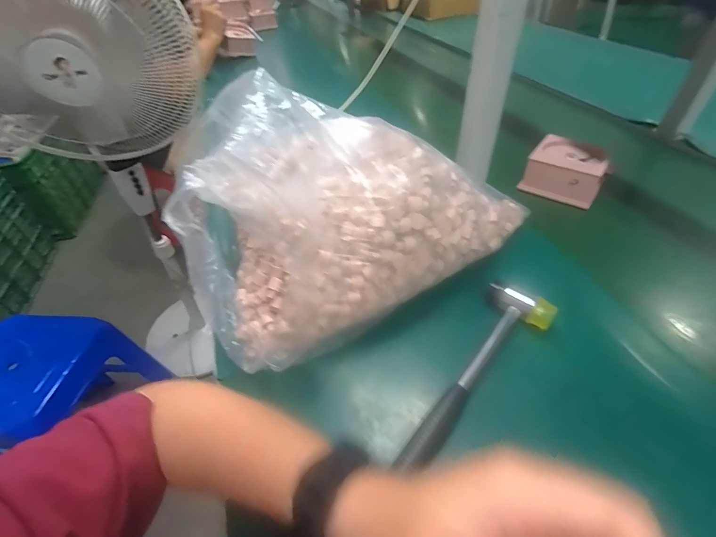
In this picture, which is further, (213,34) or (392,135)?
(213,34)

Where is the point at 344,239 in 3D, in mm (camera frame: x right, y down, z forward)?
(-13, -28, 345)

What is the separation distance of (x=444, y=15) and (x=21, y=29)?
4.991 feet

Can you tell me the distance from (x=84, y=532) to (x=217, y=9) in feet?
4.352

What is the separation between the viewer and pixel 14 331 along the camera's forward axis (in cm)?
80.4

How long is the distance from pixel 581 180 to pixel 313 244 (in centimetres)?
43.3

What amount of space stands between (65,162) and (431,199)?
6.728 ft

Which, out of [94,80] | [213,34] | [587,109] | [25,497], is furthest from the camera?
[213,34]

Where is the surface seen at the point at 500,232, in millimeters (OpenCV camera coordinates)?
(183, -46, 454)

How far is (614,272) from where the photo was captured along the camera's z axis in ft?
2.646

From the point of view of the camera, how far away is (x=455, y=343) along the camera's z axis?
410mm

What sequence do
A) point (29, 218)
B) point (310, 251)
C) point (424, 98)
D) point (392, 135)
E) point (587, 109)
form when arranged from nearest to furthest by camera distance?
point (310, 251), point (392, 135), point (587, 109), point (29, 218), point (424, 98)

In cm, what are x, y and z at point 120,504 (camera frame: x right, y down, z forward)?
(-13.9, 13.8, 20.8)

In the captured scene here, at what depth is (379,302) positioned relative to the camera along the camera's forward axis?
376 mm

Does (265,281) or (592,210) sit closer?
(265,281)

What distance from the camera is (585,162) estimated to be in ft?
1.791

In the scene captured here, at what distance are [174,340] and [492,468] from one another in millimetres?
1375

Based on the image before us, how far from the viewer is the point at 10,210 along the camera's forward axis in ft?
4.844

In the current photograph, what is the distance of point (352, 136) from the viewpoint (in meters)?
0.384

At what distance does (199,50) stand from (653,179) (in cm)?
124.7

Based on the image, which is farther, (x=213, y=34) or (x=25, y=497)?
(x=213, y=34)

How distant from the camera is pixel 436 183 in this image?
38.3cm

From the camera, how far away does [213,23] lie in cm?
111.1
